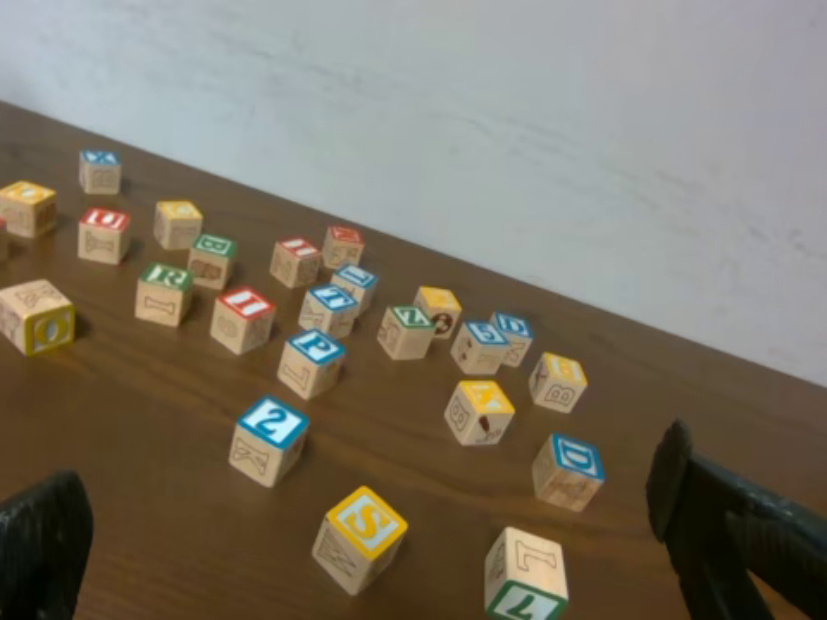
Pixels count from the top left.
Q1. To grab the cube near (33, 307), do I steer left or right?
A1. left

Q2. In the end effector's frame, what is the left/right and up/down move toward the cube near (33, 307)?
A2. left 0.187 m; down 0.060 m

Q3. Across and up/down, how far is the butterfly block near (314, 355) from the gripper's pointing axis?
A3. left 0.030 m; down 0.101 m

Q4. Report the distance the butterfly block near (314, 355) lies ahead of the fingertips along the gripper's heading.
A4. 0.233 m

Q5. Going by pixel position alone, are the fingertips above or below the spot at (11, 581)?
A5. above

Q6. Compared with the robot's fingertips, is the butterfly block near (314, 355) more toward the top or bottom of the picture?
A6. top

